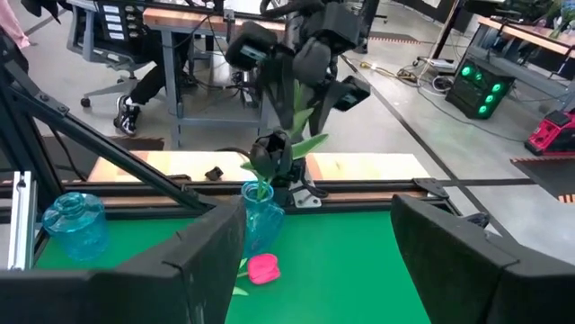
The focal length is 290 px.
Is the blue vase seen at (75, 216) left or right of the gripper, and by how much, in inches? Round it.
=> Estimate: 12 inches left.
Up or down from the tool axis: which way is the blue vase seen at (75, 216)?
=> It's down.
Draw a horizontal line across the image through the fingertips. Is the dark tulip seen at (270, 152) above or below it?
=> The dark tulip seen at (270, 152) appears above the fingertips in the image.
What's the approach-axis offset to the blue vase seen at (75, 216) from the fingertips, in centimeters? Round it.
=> Approx. 24 centimeters.
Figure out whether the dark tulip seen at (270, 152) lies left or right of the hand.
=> Left!
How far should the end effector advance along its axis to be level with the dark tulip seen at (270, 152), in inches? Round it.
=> Approx. 12 inches.
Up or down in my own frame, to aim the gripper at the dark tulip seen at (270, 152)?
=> You'd move down.
